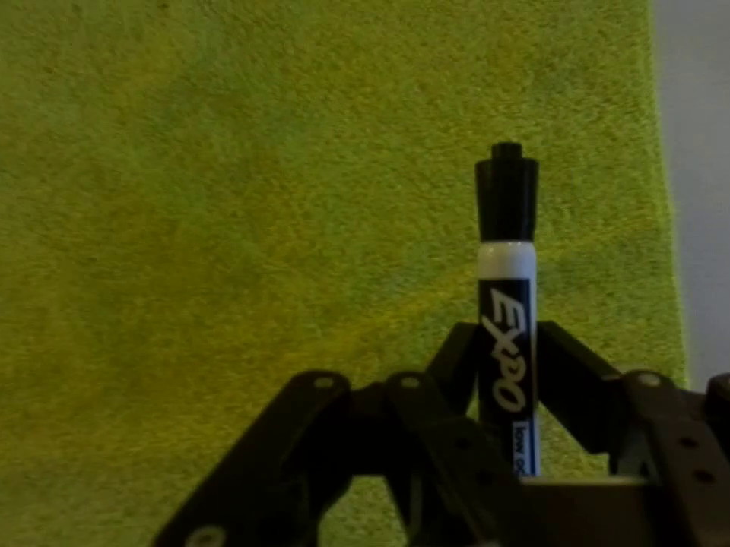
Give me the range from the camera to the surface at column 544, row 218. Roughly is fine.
about 8 in
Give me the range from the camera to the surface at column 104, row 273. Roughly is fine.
about 9 in
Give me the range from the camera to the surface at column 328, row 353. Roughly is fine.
about 8 in
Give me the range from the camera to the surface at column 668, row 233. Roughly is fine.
about 8 in
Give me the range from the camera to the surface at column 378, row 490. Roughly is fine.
about 5 in
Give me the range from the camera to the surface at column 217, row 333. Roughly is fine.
about 9 in
